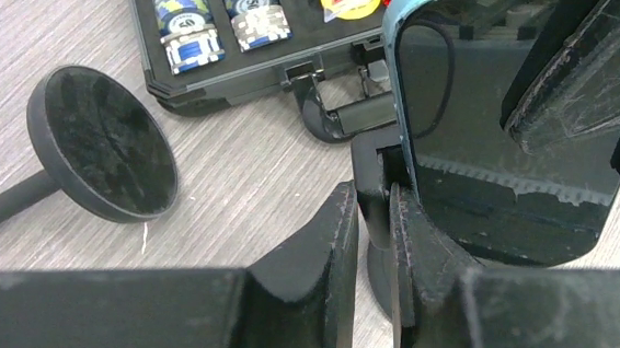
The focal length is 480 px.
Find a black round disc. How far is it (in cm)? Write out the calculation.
Position in the image: (101, 146)
Edge pixels: (44, 77), (158, 214)
Apparent size = sqrt((158 - 44)**2 + (214 - 77)**2) = 178 px
Physical size ~ 10.7 cm
Depth = focal length * physical size / apparent size = 480 * 10.7 / 178 = 28.9 cm
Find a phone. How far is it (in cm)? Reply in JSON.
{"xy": [520, 204], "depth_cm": 15.5}
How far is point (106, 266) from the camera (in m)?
0.337
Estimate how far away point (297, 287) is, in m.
0.070
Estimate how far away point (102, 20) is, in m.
0.412
